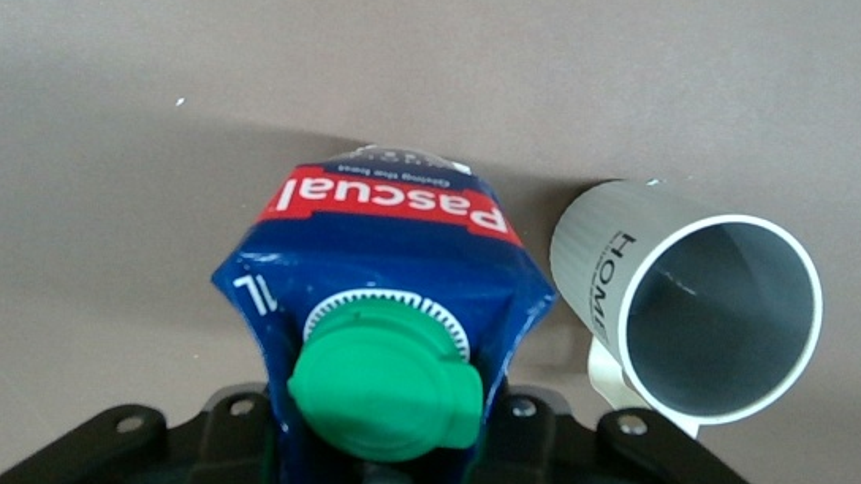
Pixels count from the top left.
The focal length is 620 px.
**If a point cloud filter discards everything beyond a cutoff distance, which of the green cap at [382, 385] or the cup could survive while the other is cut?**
The green cap

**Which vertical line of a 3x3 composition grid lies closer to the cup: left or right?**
Right

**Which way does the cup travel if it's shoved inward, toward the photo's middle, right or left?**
Left

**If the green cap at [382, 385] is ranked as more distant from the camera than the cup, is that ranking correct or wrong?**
Wrong

